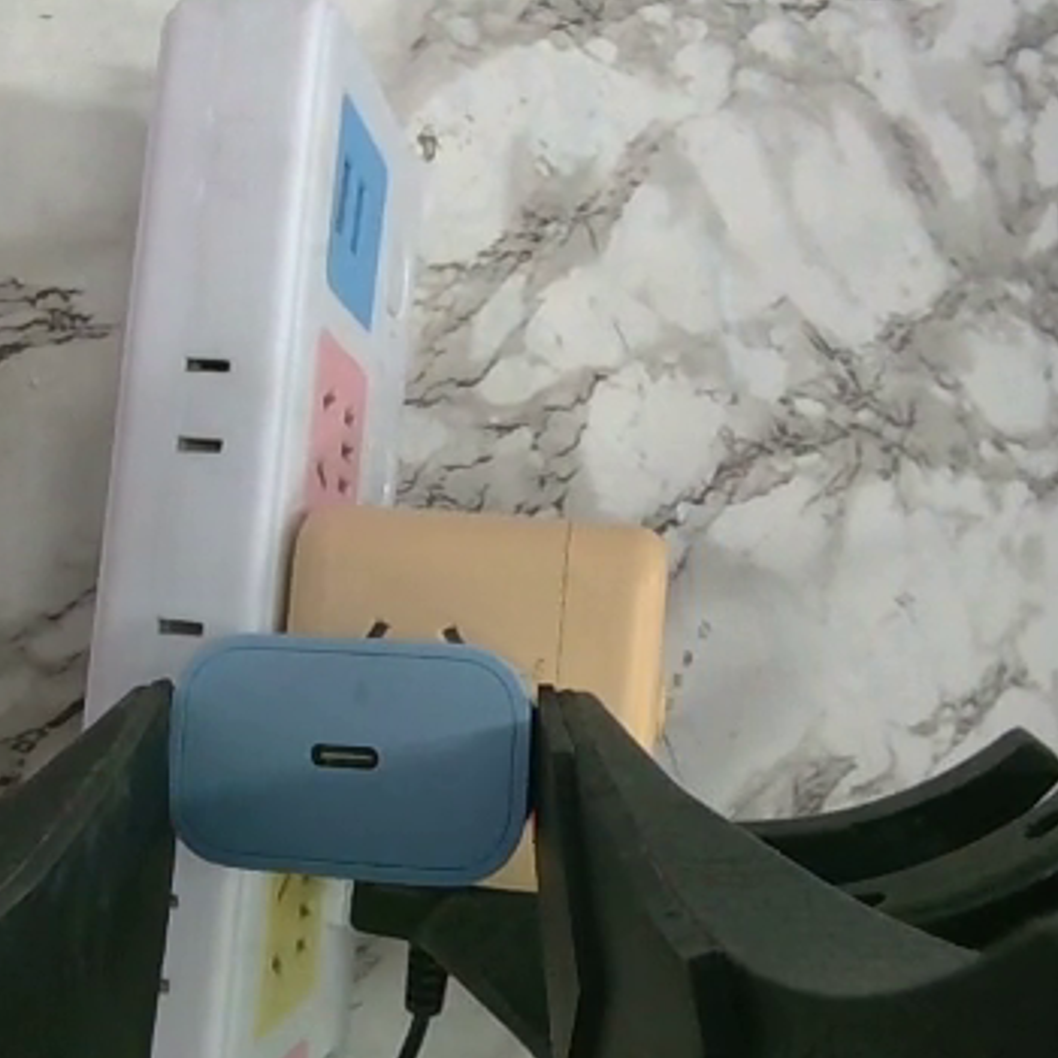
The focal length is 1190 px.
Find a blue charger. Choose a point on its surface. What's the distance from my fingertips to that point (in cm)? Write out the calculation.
Where the fingertips would meet: pixel (367, 718), depth ≈ 14.9 cm
Blue charger: pixel (327, 757), depth ≈ 13.7 cm
Forward = object depth - fingertip depth = 13.7 - 14.9 = -1.2 cm
Right of the fingertips ≈ -0.4 cm
Down from the fingertips ≈ 0.3 cm
Straight-line distance = √(forward² + right² + down²) = √((-1.2)² + (-0.4)² + 0.3²) = 1.3 cm
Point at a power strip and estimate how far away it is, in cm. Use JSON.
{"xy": [279, 197], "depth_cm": 18.0}
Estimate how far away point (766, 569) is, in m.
0.388
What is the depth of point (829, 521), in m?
0.413
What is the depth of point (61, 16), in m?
0.236
